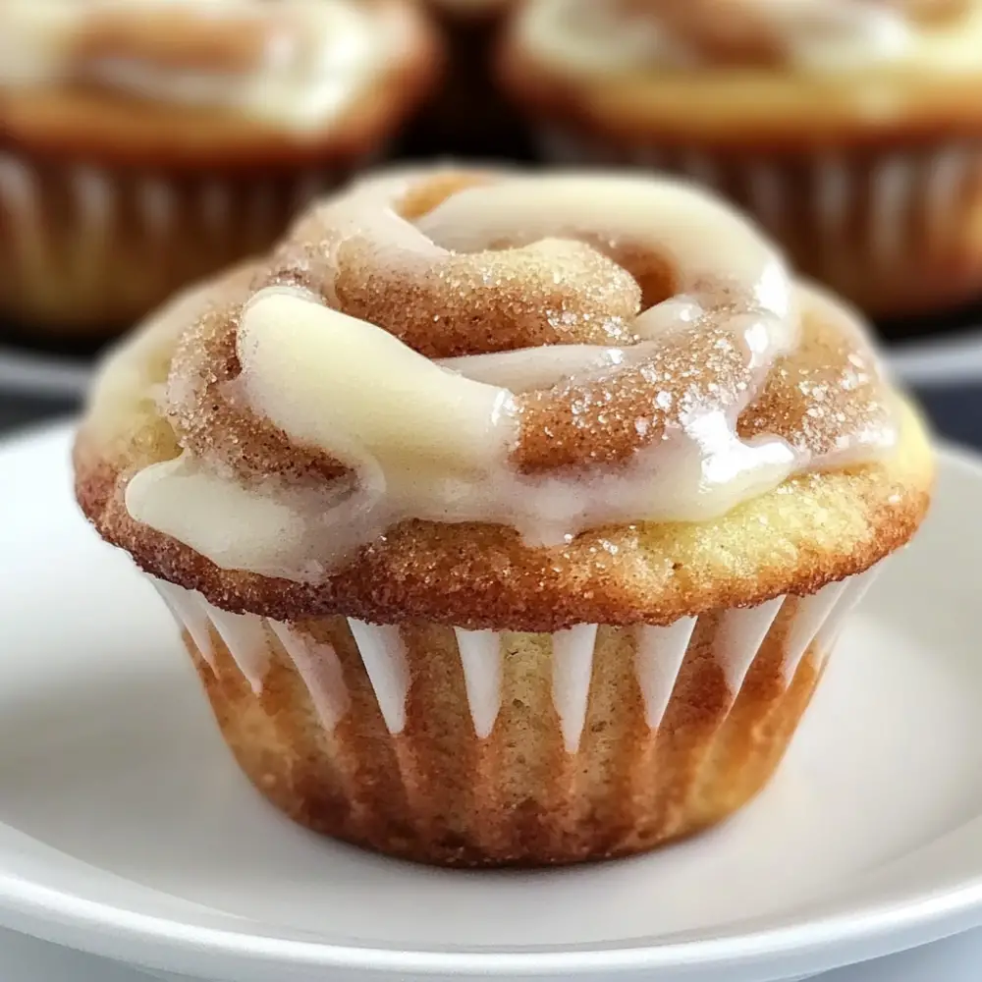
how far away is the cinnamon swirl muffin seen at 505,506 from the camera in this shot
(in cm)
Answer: 18.3
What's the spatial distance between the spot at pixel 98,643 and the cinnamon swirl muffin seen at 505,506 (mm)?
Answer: 68
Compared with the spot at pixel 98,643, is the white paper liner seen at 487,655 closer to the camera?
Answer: yes
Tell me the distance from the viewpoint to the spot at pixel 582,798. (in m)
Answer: 0.203
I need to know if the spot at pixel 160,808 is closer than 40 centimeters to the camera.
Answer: yes
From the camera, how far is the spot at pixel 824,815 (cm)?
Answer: 20.6
